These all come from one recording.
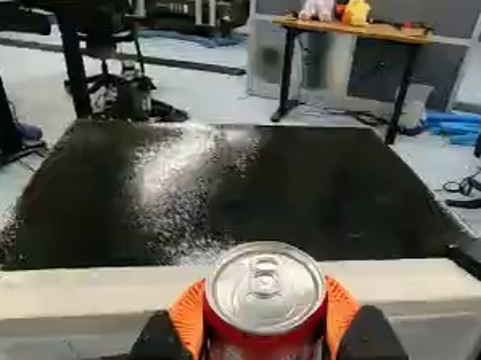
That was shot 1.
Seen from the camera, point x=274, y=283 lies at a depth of 0.18 metres.
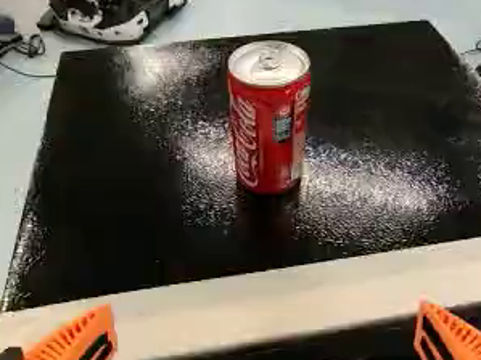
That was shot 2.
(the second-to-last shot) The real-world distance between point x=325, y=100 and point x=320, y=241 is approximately 3.11 metres.
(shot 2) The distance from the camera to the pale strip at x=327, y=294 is 0.26 metres.
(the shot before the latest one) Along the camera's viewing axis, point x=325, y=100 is 3.31 metres out.
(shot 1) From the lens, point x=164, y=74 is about 4.01 metres away.
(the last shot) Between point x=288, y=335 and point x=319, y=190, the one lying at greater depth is point x=319, y=190.
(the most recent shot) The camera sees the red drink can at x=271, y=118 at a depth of 0.27 metres.
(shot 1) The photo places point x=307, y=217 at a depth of 0.39 metres.
